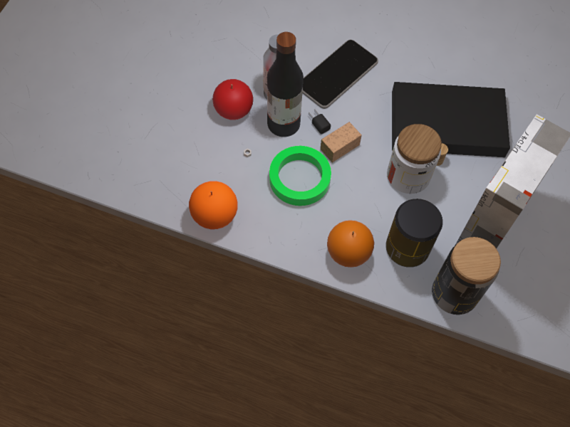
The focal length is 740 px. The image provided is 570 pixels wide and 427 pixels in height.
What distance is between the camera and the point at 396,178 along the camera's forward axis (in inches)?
49.42

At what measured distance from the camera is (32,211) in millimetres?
2112

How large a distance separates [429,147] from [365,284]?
0.799 feet

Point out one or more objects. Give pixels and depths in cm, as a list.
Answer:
- can (413, 232): 112.9 cm

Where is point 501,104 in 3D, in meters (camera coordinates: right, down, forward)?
(0.388, -0.196, 1.331)

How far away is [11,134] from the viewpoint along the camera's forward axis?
1323 millimetres

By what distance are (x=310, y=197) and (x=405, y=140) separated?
184 mm

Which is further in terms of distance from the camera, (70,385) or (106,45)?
(70,385)

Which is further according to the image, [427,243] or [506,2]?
[506,2]

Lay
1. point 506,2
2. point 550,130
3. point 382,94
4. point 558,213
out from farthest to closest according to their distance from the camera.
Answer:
point 506,2 → point 382,94 → point 558,213 → point 550,130

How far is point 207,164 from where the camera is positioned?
1.303 meters

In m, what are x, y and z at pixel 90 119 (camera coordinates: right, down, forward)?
(-0.352, -0.169, 1.340)

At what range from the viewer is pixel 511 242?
1.246m

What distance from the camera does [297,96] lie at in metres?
1.234

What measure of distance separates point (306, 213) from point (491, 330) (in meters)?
0.356

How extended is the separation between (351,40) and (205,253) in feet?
2.800

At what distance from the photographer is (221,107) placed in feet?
4.264

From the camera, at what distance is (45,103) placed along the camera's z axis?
135.4 cm
